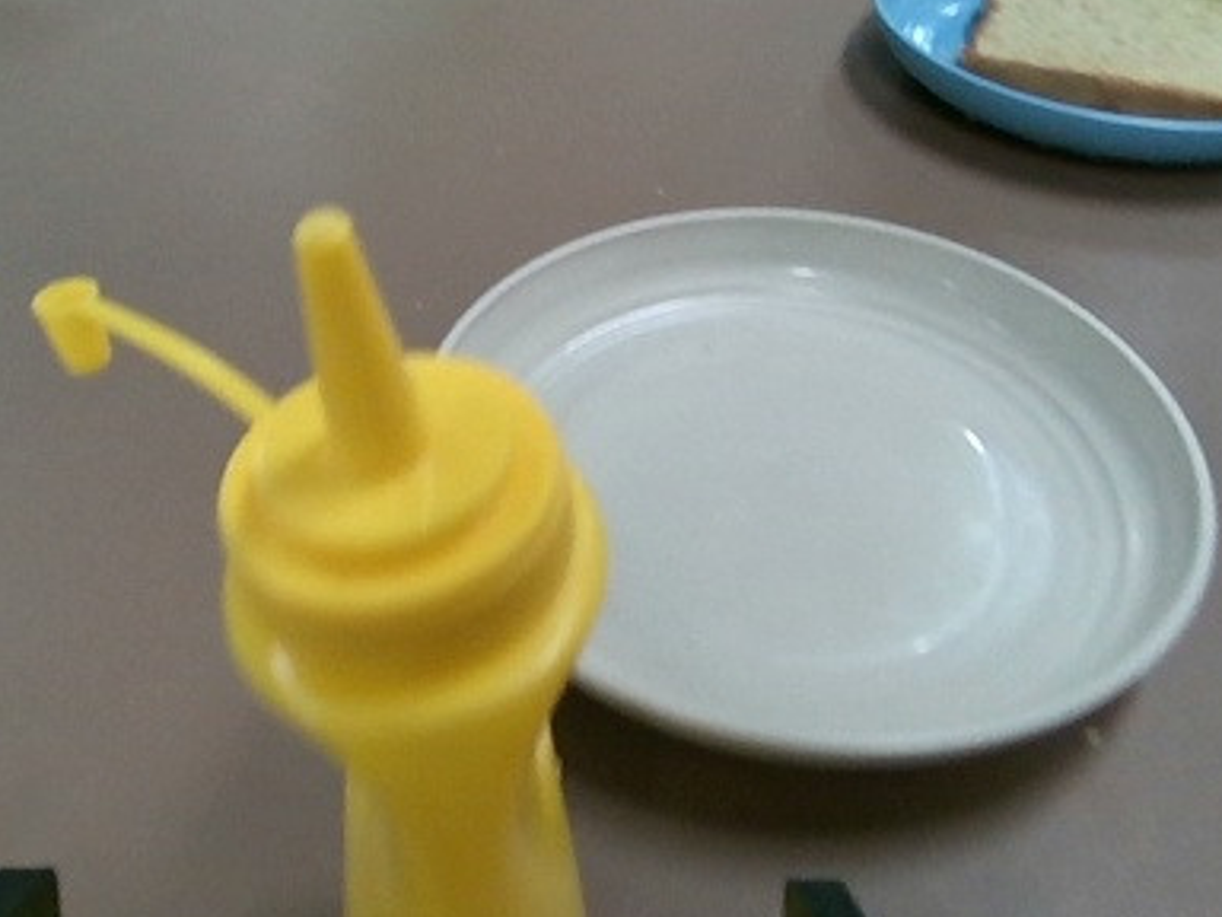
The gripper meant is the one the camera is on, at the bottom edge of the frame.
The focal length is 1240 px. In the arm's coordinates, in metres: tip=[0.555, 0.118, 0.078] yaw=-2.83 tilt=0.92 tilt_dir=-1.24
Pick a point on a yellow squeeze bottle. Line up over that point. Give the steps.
Yellow squeeze bottle: at (402, 504)
Spot straight below the gripper: (432, 902)
Gap right in the image ≈ 0.002 m
Gap up in the image ≈ 0.007 m
Image right, in the arm's axes = (cos(yaw), sin(yaw)) = (cos(-2.83), sin(-2.83)) = (-0.952, -0.307)
Image up, in the arm's axes = (-sin(yaw), cos(yaw)) = (0.307, -0.952)
Move = gap right · image right + gap up · image up = 0.002 · (-0.952, -0.307) + 0.007 · (0.307, -0.952) = (0.000, -0.007) m
Goal = tip + move = (0.555, 0.118) + (0.000, -0.007) = (0.555, 0.111) m
Length of the move = √(0.000² + (-0.007)²) = 0.007 m
Lined up already (within 0.02 m)? 0.007 < 0.02, so yes
